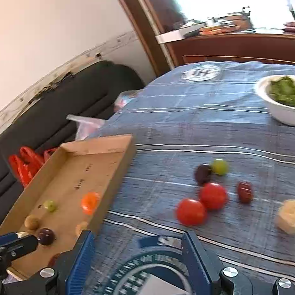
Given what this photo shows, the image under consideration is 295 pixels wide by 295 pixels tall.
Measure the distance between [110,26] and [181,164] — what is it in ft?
5.19

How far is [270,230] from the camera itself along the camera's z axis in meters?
0.17

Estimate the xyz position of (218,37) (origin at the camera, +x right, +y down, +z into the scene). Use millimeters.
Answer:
(338, -540, 801)

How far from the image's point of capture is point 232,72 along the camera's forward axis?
0.53 meters

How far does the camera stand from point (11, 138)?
1028 mm

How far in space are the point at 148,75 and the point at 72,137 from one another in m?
0.87

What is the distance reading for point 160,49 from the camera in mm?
1427

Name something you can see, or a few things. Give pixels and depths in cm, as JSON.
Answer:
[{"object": "pale chunk", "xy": [291, 215], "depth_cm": 15.0}, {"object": "date", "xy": [244, 192], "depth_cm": 20.7}, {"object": "plum", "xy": [202, 174], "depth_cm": 25.0}, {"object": "grape", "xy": [219, 166], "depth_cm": 25.4}]

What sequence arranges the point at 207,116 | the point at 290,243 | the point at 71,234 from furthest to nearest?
1. the point at 207,116
2. the point at 71,234
3. the point at 290,243

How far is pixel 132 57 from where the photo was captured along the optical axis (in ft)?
5.13

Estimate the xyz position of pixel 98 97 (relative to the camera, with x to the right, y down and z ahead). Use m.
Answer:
(-0.320, -0.345, 1.265)

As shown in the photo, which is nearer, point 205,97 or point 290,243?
point 290,243

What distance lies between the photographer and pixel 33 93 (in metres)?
1.24

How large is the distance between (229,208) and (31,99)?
143.7 cm

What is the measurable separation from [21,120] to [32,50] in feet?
1.84

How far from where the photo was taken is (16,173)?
0.96m

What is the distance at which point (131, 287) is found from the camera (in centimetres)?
17.4

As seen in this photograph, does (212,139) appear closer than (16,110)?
Yes
